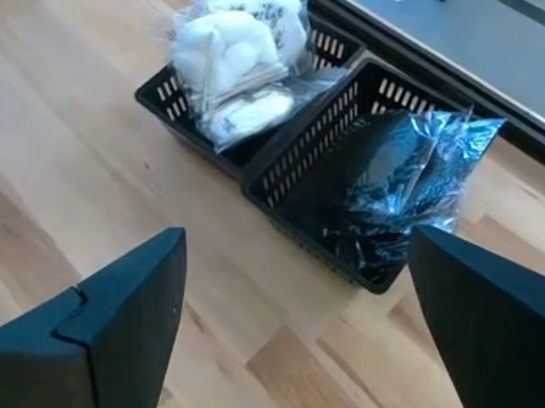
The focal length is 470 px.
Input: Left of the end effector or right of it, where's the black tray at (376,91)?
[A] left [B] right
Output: [B]
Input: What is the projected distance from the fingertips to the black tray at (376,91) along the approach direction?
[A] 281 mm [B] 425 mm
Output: [A]
